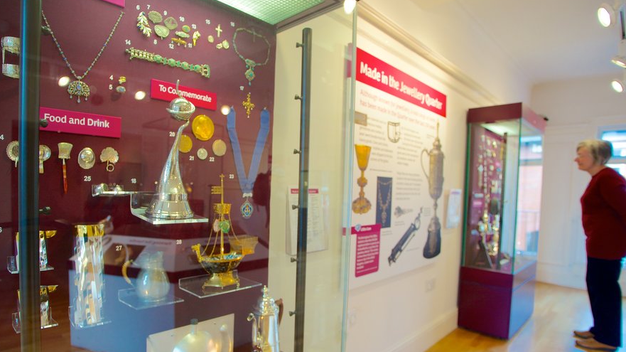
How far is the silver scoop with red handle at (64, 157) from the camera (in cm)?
95.2
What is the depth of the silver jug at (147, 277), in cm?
108.9
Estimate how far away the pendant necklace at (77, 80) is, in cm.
96.9
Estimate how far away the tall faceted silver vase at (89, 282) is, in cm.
97.4
